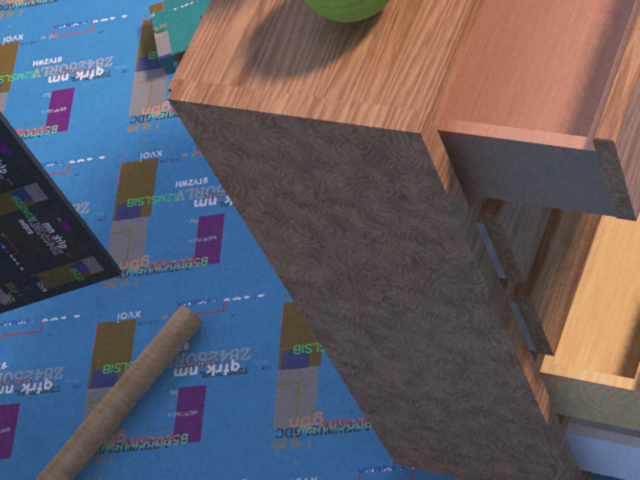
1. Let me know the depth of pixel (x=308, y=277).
Roughly 43.2 in
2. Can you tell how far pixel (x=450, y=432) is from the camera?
Roughly 48.9 in
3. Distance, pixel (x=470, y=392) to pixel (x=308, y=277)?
Roughly 6.0 in
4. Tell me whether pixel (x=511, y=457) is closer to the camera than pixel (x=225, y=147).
No
